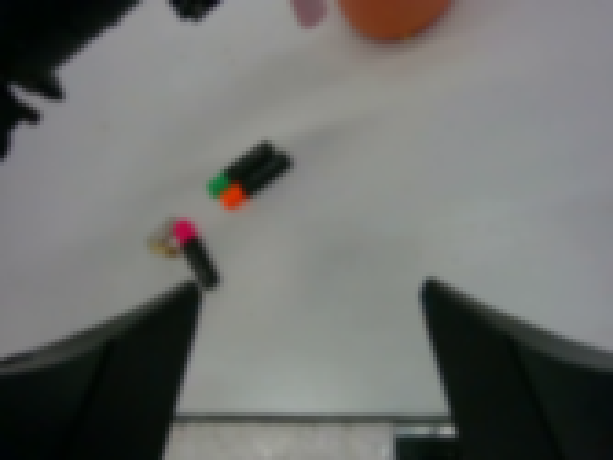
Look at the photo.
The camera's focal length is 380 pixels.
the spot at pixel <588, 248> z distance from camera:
34.5 cm
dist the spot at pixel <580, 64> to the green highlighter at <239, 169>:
39.9 cm
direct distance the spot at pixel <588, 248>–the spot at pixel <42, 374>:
41.2 cm
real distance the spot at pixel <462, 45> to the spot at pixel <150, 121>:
47.0 cm
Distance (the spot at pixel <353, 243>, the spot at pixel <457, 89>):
21.0 cm
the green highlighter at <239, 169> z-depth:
50.0 cm
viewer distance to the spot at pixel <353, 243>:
43.3 cm
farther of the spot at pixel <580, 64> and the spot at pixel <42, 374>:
the spot at pixel <580, 64>
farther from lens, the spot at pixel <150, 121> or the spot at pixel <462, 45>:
the spot at pixel <150, 121>
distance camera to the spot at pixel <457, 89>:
42.3 cm
